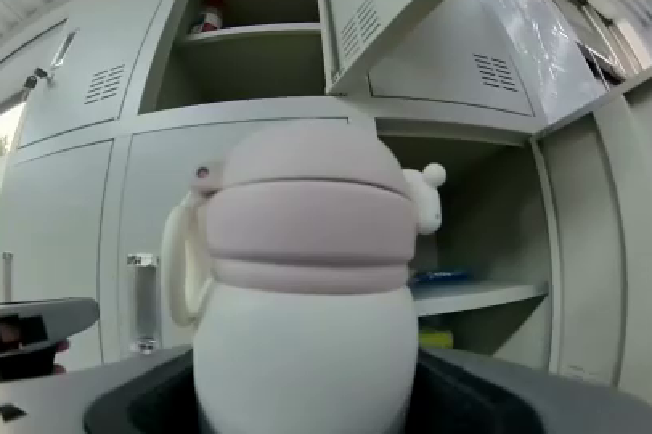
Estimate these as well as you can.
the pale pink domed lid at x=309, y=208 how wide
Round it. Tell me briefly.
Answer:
I'd estimate 7 cm.
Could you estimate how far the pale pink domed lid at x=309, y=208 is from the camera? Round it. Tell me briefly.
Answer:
Estimated at 7 cm.
